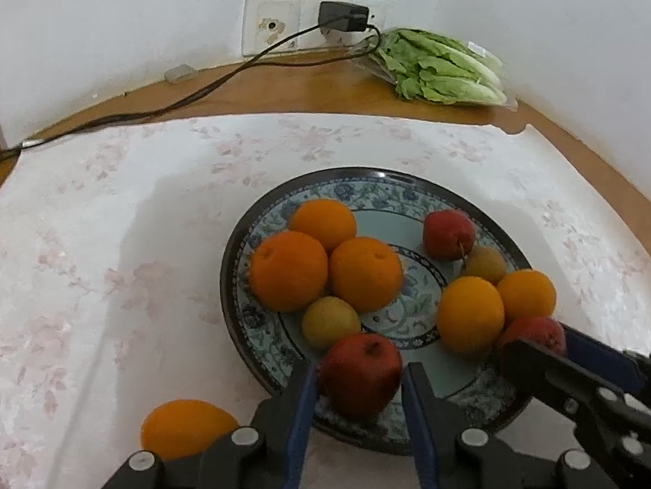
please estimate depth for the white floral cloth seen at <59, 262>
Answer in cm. 15.0 centimetres.
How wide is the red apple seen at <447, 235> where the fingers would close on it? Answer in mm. 30 millimetres.
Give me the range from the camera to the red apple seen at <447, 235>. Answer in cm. 18.5 centimetres.
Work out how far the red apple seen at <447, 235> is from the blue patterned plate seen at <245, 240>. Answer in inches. 4.2 inches.
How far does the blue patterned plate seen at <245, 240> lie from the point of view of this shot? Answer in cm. 16.8 centimetres.
